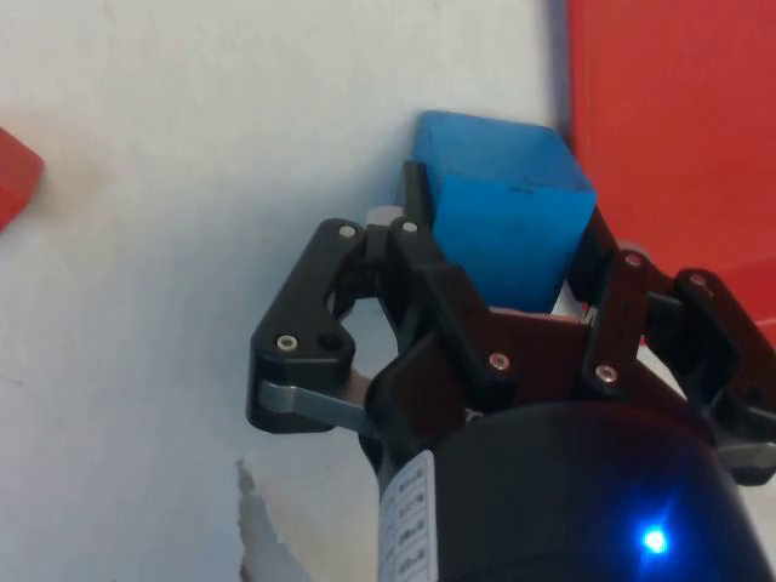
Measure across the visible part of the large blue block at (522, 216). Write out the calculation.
Actual span ≈ 4.3 cm
Edges: (433, 203), (584, 226)
Apparent span = √((584 - 433)² + (226 - 203)²) = 153 px
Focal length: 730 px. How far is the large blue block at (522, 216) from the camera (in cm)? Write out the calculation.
Distance from the camera = focal length · actual span / apparent span = 730 · 4.3 / 153 = 20.5 cm
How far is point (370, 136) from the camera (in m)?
0.263
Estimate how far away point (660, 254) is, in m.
0.311
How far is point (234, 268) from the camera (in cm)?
28.7
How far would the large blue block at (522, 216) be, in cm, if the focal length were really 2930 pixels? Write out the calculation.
Distance from the camera = focal length · actual span / apparent span = 2930 · 4.3 / 153 = 82.3 cm
